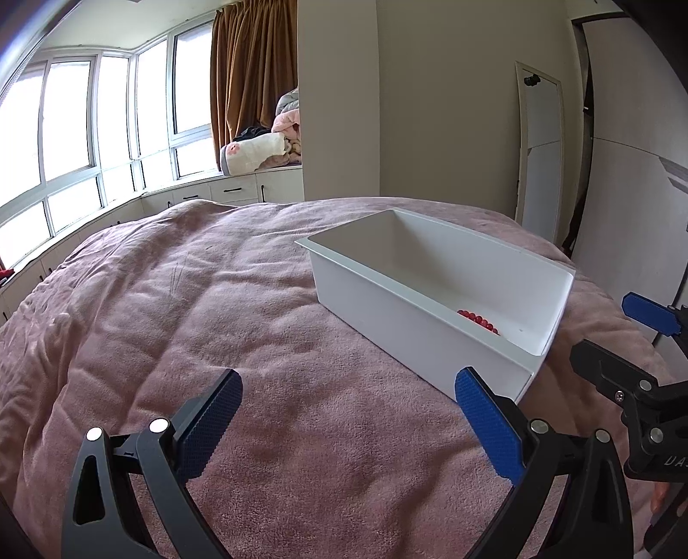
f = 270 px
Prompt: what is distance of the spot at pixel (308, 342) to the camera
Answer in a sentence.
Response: The depth is 29.1 centimeters.

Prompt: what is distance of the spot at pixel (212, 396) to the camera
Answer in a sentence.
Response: The depth is 8.1 centimeters.

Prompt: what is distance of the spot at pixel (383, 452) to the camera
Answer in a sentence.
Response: The depth is 17.3 centimeters.

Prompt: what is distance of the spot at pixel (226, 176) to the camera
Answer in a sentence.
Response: The depth is 150.8 centimeters.

